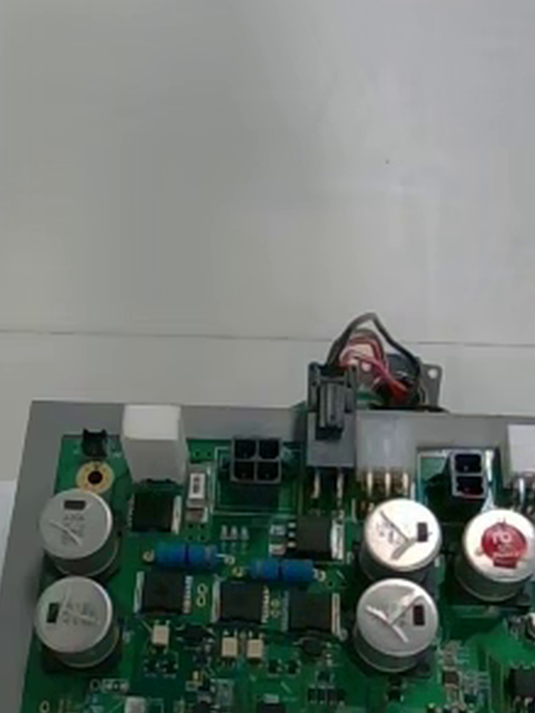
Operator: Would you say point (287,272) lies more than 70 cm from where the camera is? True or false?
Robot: False.
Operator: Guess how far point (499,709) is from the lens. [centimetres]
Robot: Somewhere near 21.5 cm.
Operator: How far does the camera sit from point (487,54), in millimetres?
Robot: Estimated at 556 mm.
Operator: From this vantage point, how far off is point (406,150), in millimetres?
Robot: It's 515 mm away.
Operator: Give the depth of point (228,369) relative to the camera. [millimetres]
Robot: The depth is 434 mm.
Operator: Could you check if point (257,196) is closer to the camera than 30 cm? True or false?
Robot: False.
